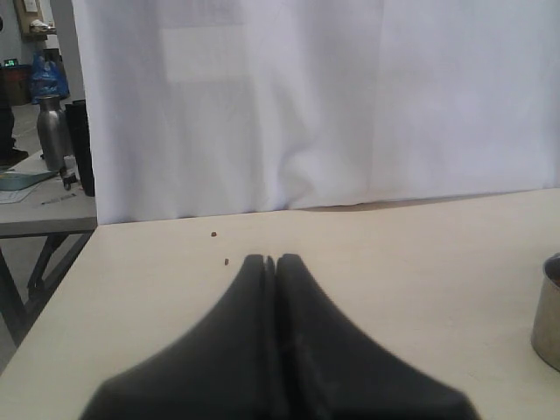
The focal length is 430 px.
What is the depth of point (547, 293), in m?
0.342
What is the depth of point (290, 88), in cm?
56.6
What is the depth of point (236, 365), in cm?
6.3
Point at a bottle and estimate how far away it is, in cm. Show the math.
Pixel: (51, 120)
Endpoints: (44, 95), (61, 168)
Size in pixels = √((61 - 44)² + (168 - 95)²) = 75 px
Physical size ≈ 13.6 cm
Distance = focal length × physical size / size in pixels = 430 × 13.6 / 75 = 78.0 cm
